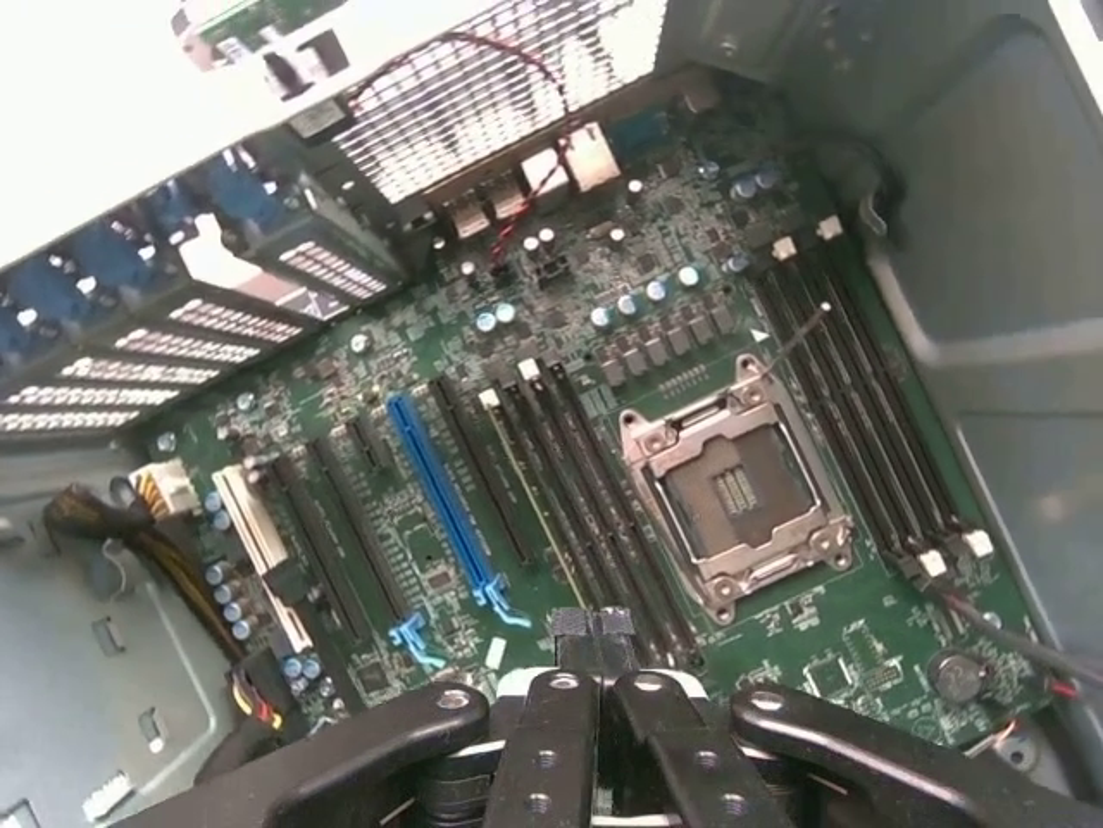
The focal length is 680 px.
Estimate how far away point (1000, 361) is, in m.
0.241
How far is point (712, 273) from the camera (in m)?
0.298
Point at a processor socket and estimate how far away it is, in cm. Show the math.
Pixel: (729, 473)
Edges: (695, 404), (779, 578)
Size in the image = √((779 − 695)² + (578 − 404)²) = 193 px
Physical size ≈ 8.4 cm
Distance from the camera = focal length × physical size ÷ size in the image = 680 × 8.4 ÷ 193 = 29.6 cm
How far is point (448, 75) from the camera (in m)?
0.197
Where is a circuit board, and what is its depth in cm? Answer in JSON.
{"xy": [845, 630], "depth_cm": 29.9}
